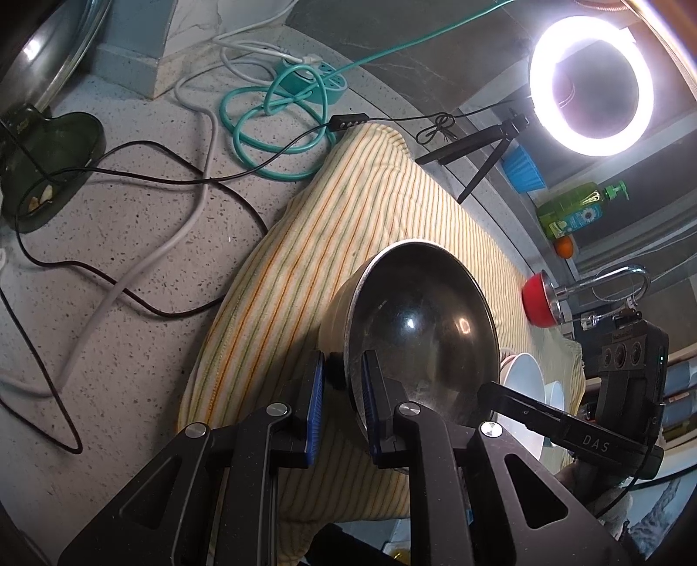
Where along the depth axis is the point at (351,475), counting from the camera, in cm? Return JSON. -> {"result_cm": 16.3}
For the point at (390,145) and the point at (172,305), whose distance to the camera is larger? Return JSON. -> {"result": "point at (390,145)"}
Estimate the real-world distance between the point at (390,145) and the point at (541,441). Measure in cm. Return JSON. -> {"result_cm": 46.6}
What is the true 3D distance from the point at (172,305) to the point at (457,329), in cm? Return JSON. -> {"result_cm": 21.2}
